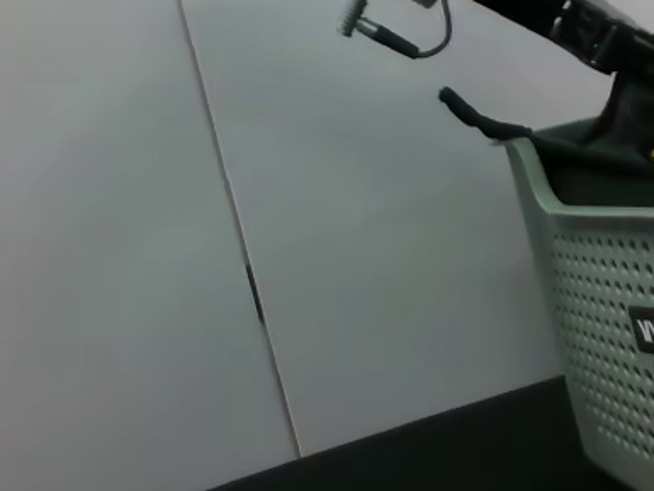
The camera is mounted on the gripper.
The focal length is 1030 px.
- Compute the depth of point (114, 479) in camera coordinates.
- about 70.2 centimetres
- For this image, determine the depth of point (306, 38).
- about 72.3 centimetres
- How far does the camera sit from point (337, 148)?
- about 73.3 centimetres
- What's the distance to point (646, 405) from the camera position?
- about 47.7 centimetres
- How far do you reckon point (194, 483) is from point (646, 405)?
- about 35.0 centimetres
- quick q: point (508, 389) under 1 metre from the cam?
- yes
